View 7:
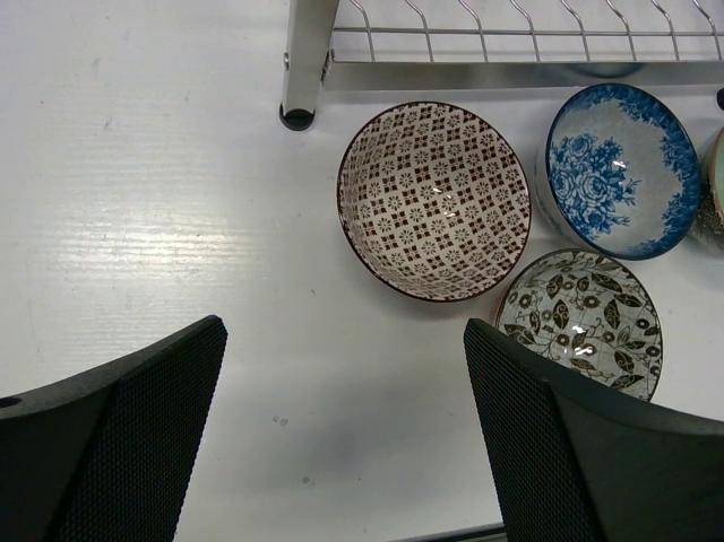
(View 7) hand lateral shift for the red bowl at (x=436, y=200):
right: 0.054 m
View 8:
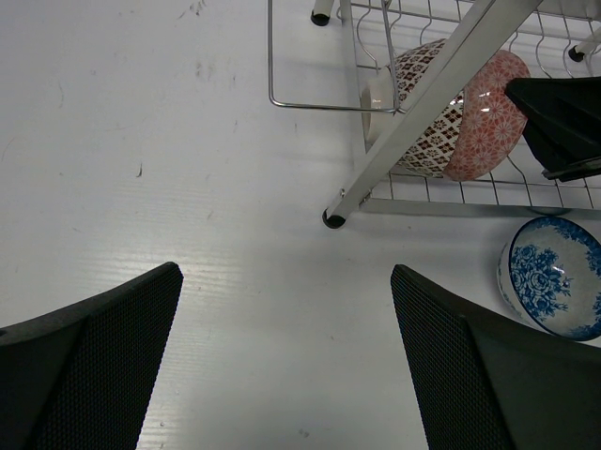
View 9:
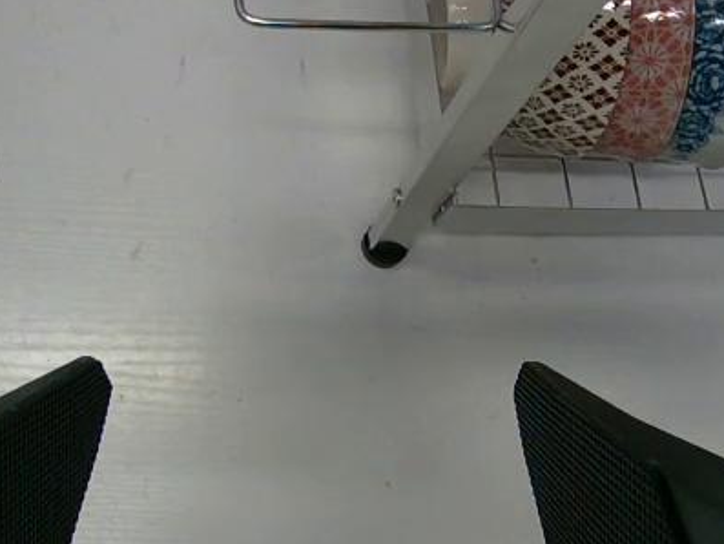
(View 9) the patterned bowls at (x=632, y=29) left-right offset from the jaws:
right: 0.113 m
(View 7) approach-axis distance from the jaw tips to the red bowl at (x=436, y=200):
0.145 m
